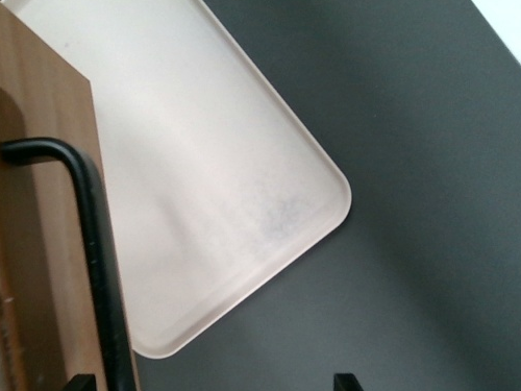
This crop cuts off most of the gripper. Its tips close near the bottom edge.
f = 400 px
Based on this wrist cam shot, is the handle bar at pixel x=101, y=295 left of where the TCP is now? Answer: Yes
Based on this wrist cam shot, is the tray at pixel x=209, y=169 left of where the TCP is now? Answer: Yes
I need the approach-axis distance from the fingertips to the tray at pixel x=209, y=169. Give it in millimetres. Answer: 253 millimeters or so.
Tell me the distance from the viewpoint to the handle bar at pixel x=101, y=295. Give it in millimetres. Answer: 142 millimeters, roughly.
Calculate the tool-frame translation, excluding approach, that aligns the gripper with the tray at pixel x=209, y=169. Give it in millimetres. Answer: Move the gripper 18 millimeters left and 94 millimeters up.
